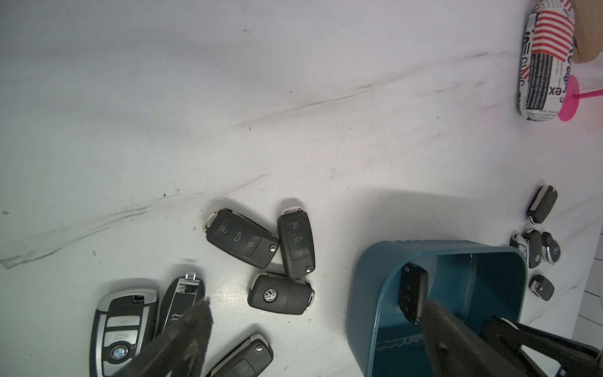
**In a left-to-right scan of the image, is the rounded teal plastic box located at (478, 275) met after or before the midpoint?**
after

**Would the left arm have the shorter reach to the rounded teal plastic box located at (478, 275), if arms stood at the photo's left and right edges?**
no

